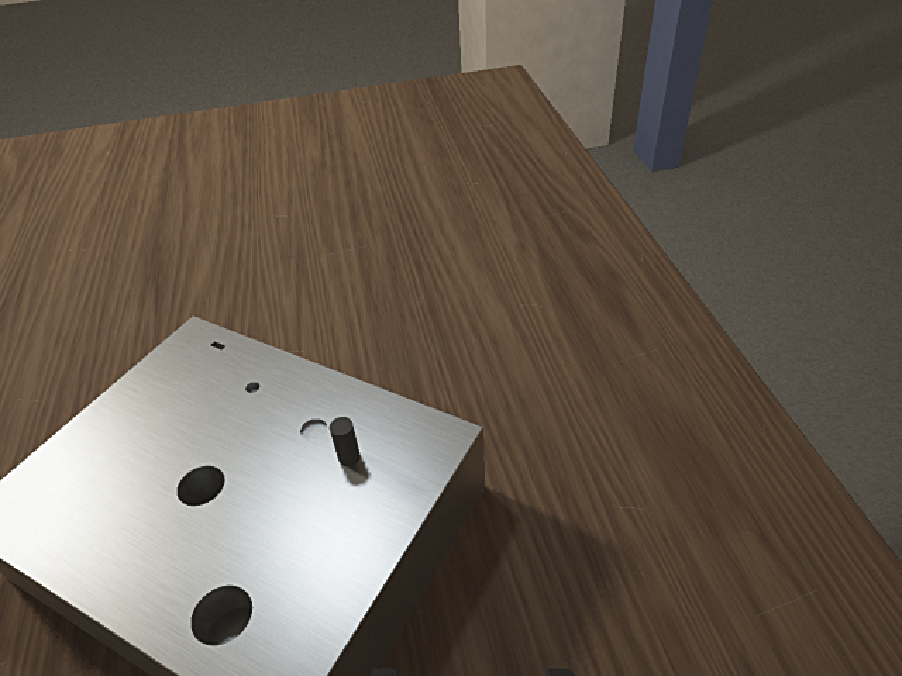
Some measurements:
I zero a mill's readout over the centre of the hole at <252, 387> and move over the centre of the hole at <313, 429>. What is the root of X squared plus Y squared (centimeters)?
5.0
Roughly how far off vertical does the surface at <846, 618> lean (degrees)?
90
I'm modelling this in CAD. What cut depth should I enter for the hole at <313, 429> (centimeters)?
0.3
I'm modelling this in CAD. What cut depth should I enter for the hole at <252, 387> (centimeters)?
0.5
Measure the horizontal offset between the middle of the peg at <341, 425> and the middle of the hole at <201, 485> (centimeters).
7.4
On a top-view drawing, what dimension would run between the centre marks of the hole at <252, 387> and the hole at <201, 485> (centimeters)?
6.6
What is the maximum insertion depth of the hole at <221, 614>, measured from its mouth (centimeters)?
2.2
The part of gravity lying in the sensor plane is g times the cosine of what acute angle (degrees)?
44
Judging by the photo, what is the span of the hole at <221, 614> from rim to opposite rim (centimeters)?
2.6
